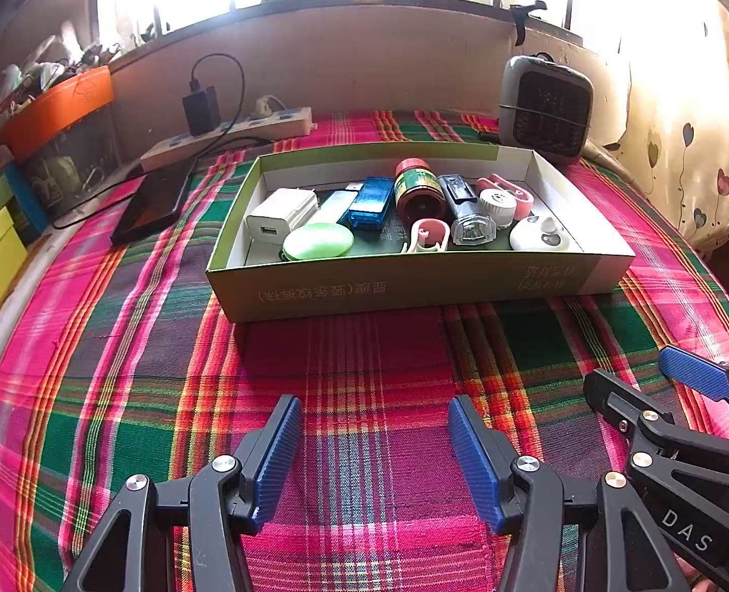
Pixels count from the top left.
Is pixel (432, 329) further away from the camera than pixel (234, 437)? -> yes
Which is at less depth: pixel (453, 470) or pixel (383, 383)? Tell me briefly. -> That's pixel (453, 470).
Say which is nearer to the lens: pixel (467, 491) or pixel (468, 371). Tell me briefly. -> That's pixel (467, 491).
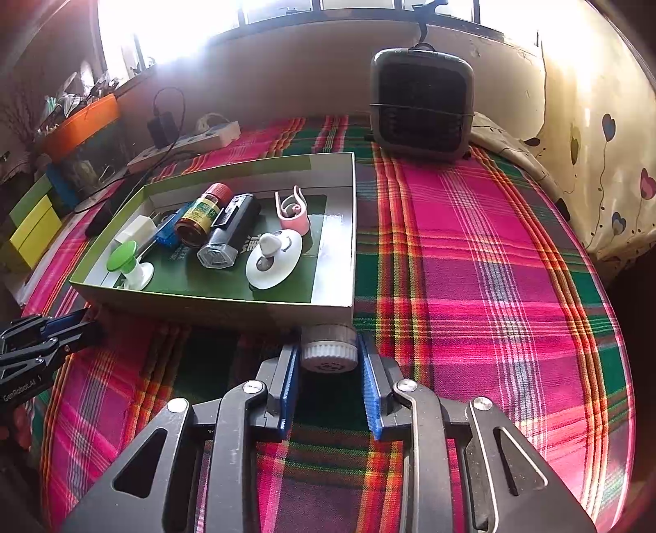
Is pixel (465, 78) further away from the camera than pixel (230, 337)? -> yes
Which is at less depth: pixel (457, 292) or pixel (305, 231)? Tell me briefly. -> That's pixel (457, 292).
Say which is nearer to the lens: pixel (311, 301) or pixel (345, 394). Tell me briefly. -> That's pixel (345, 394).
